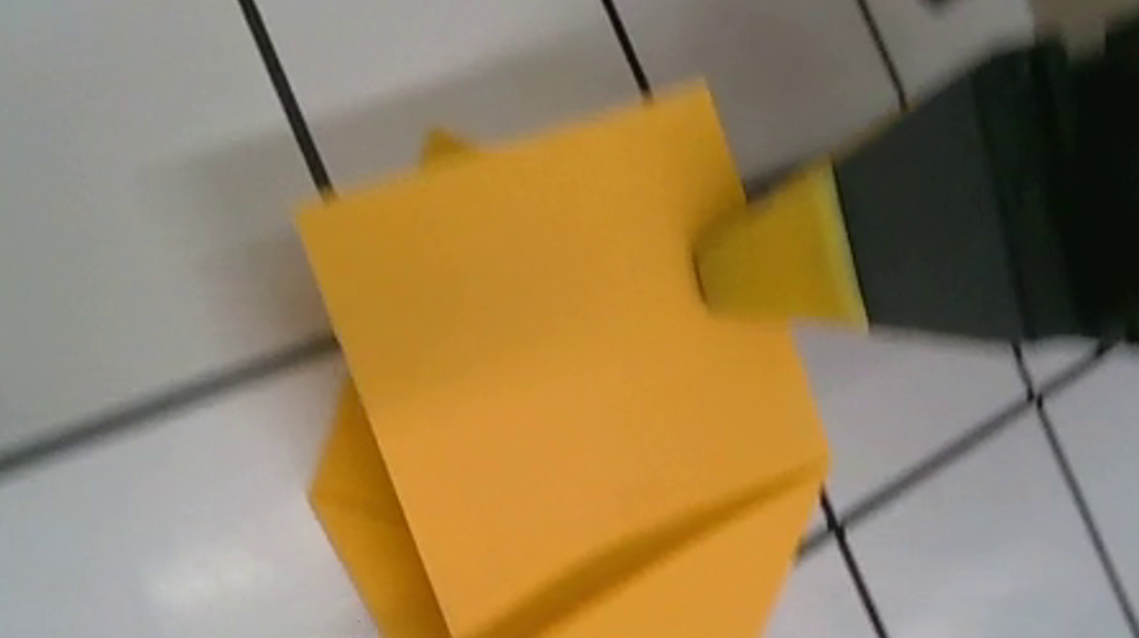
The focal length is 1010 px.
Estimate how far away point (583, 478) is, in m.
0.223
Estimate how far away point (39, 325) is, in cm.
20.6
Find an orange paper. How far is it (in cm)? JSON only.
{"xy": [575, 463], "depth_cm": 22.2}
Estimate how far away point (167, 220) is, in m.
0.222
